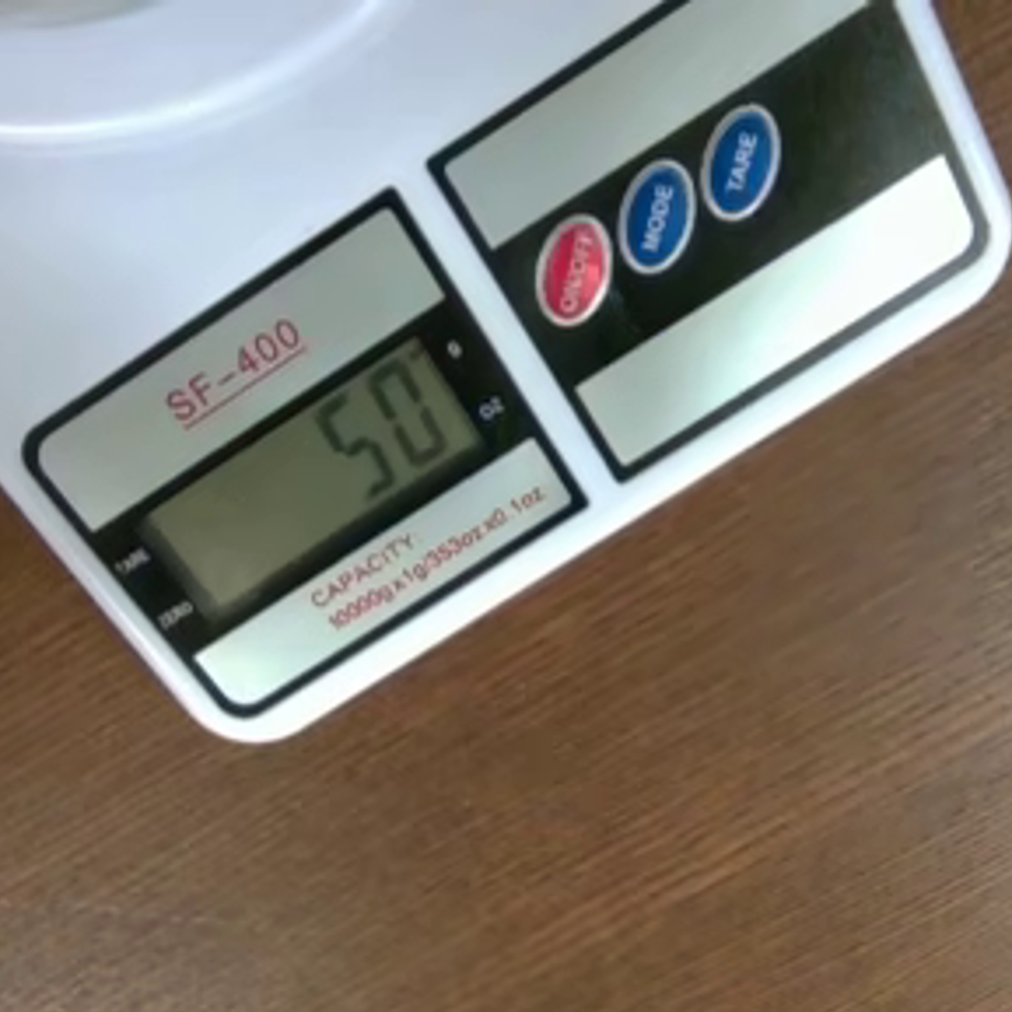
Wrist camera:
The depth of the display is 175 millimeters.
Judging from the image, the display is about 51 millimeters long.
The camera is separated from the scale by 166 millimeters.
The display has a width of 18 millimeters.
